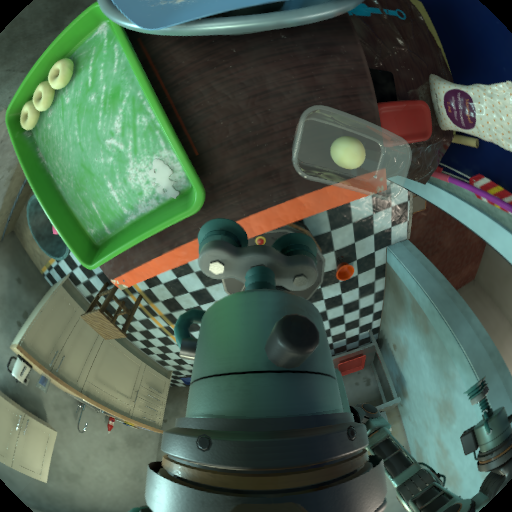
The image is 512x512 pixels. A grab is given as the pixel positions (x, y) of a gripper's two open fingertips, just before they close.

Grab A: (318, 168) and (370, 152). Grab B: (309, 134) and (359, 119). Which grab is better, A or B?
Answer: A

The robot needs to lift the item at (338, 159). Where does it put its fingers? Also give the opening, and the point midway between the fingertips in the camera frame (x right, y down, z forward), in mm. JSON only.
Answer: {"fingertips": [[338, 172], [347, 129]], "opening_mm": 65, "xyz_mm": [119, -144, 237]}

